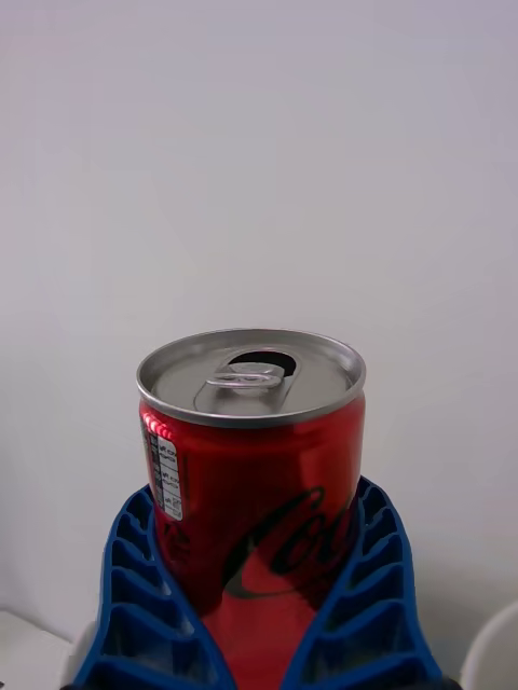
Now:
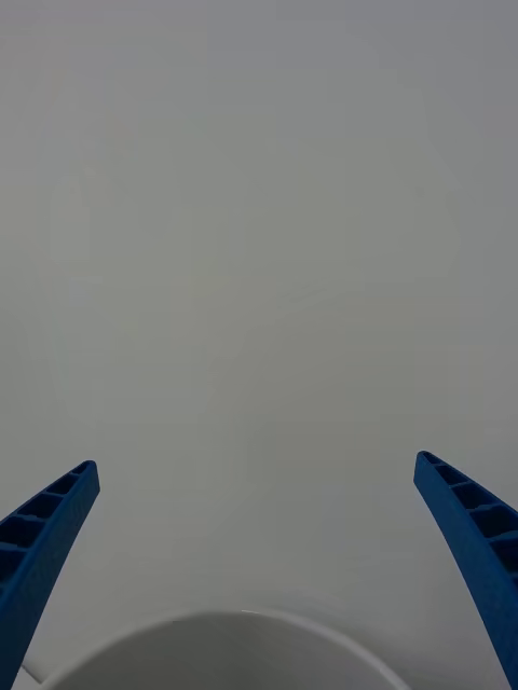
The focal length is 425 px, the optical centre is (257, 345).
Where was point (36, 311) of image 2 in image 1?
[60, 356]
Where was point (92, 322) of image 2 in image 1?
[105, 357]
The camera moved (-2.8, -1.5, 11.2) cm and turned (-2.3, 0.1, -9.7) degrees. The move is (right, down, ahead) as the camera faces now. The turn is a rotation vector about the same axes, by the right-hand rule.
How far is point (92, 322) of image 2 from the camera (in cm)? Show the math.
Match in image 1: (105, 357)
Lens distortion: small
Without the rotation = (105, 357) rotated by (2.3, -0.1, 9.7) degrees = (106, 314)
Shift in x = 106 - 92 = 14 px
Pixels from centre = 106 - 257 = -151 px
Depth = (focal length * move right - pixels from centre * move ahead) / shift = (425 * (-2.8) - (-151) * 11.2) / 14 = (-1190 - (-1691.2)) / 14 = 501.2 / 14 = 35.8 cm
